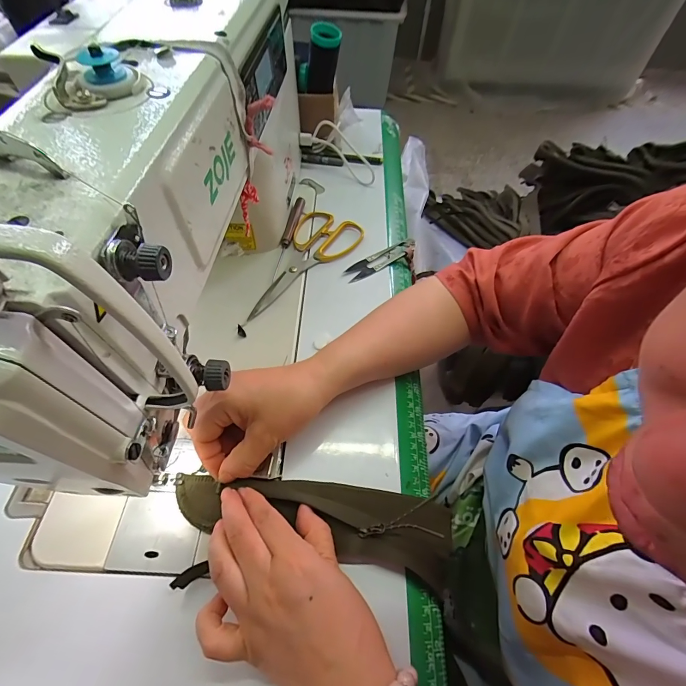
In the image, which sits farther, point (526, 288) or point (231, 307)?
point (231, 307)

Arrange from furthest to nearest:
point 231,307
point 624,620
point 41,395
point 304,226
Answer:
point 304,226
point 231,307
point 624,620
point 41,395

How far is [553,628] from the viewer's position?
0.236 metres

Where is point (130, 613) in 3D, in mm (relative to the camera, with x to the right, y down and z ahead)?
(-146, 185, 248)

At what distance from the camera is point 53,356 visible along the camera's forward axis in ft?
0.408

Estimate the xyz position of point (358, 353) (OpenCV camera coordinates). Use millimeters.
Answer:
(13, 9, 302)

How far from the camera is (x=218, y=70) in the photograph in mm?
232

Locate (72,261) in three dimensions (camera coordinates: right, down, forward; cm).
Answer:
(-7.6, -2.3, 10.2)

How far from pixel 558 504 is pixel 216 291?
36.1 cm

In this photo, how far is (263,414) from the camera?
266 millimetres

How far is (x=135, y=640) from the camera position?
240 mm

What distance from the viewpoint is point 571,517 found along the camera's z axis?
0.241 metres

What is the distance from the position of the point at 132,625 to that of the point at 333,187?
0.517 m

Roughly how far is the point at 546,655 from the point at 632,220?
0.298 m

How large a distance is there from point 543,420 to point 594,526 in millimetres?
75

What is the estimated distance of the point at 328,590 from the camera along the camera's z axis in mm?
216

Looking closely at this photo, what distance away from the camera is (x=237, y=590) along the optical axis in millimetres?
219

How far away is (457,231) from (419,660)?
82.2 centimetres

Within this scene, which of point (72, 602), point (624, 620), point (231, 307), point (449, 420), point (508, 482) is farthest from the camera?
point (449, 420)

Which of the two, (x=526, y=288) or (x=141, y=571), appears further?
(x=526, y=288)

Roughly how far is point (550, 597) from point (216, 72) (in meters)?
0.407

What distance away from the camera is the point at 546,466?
11.06 inches

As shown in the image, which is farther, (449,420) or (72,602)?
(449,420)
